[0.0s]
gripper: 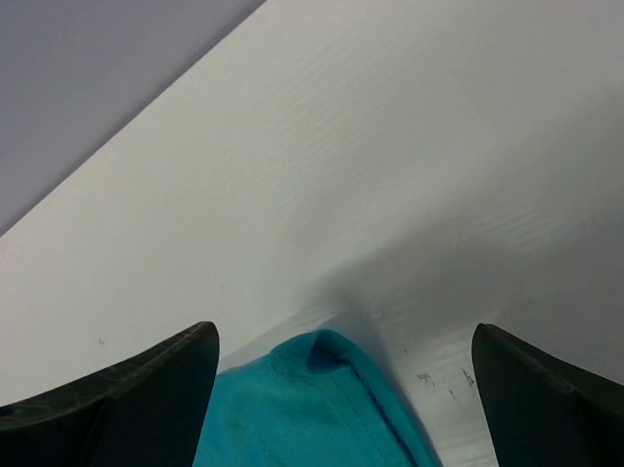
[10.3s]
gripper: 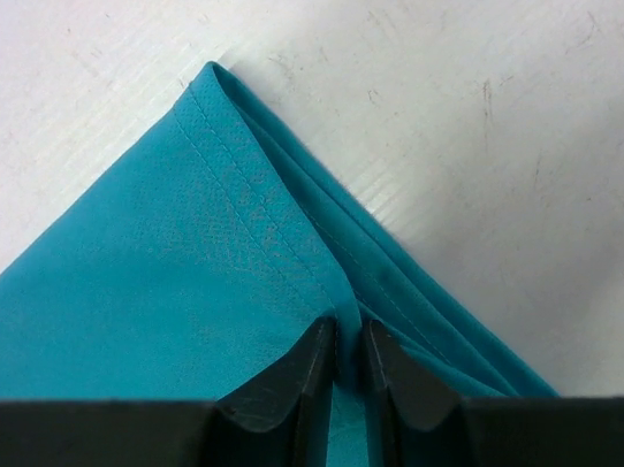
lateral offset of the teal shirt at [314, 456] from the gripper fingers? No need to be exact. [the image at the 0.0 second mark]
1 centimeter to the left
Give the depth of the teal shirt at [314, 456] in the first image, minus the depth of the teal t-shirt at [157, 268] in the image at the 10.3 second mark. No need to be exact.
3 centimeters
